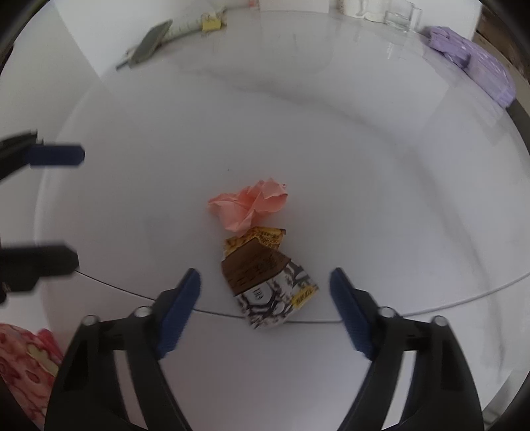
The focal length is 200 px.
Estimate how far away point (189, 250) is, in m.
0.149
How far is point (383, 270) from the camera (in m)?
0.130
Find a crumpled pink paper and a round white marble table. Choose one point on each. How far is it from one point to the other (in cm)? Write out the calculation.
Crumpled pink paper: pixel (251, 207), depth ≈ 13.5 cm
Round white marble table: pixel (380, 198), depth ≈ 14.7 cm
Difference in the image plane ≈ 10.4 cm
Depth difference = 14.7 − 13.5 = 1.2 cm
Straight-line distance = √(difference in the image plane² + depth difference²) = √(10.4² + 1.2²) = 10.5 cm
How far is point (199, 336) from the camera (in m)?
0.128
